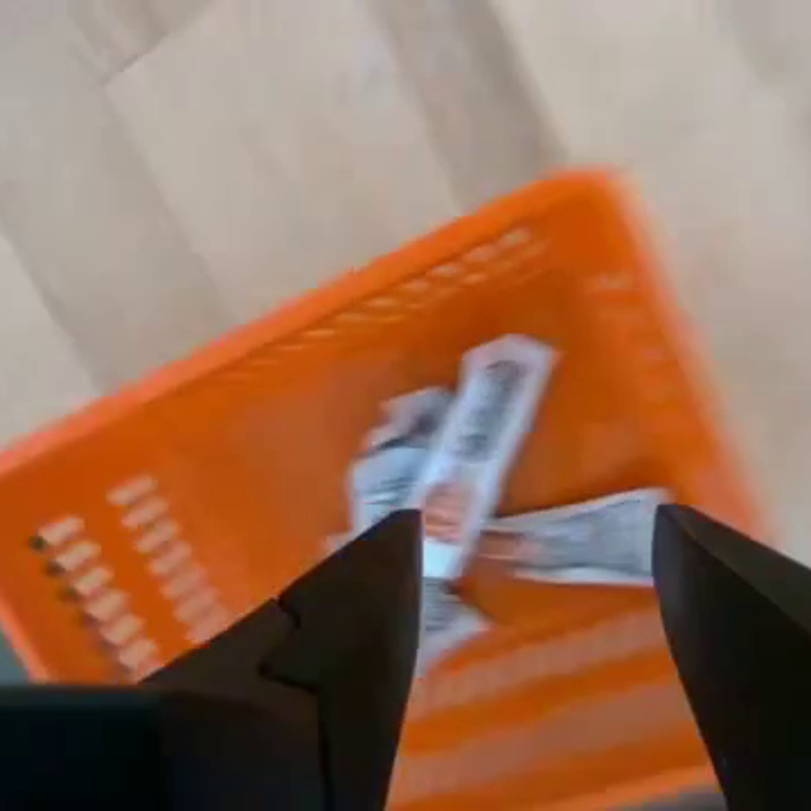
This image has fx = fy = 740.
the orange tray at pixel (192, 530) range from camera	8.0 inches
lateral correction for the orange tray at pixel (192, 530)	left
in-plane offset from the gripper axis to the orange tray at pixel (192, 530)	left: 3.4 inches, down: 1.8 inches
